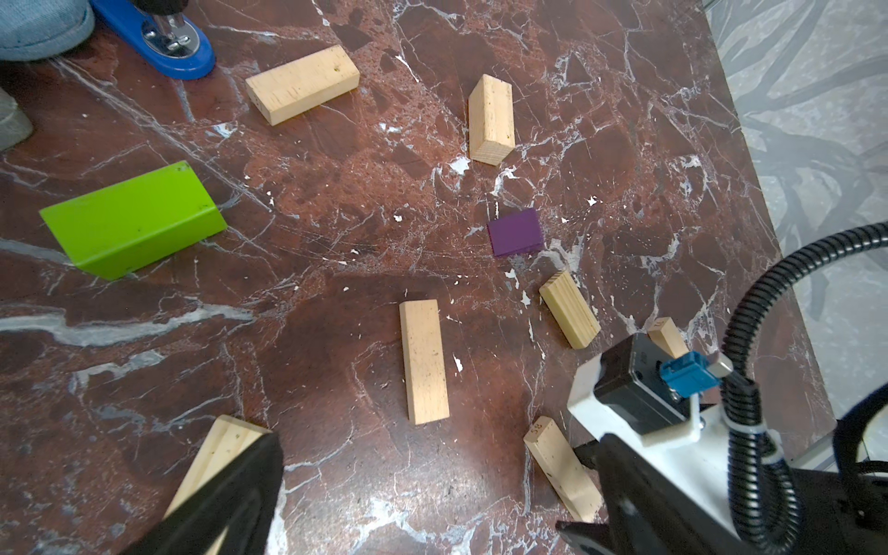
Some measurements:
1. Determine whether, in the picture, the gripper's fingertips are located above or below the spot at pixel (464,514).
Above.
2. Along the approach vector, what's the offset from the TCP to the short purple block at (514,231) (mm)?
189 mm.
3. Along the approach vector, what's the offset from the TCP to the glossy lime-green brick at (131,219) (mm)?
88 mm.
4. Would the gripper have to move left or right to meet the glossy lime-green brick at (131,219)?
Left.
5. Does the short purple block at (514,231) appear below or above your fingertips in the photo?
Above.
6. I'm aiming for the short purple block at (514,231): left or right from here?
Right.
